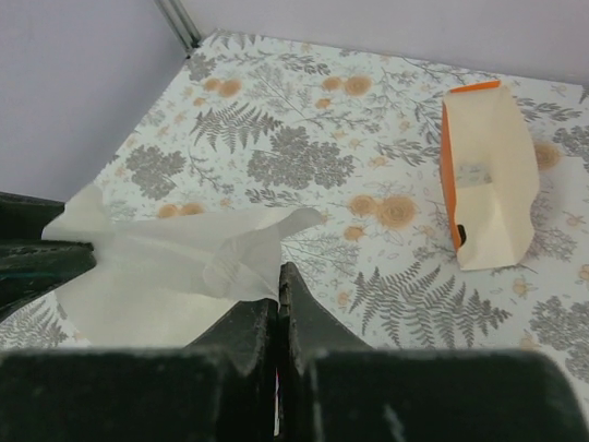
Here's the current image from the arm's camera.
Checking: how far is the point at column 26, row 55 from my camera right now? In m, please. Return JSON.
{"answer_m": 0.608}
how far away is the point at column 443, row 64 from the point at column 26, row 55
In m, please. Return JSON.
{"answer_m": 0.598}
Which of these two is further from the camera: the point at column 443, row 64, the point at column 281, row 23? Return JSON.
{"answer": "point at column 281, row 23"}
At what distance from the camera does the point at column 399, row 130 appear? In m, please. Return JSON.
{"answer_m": 0.564}
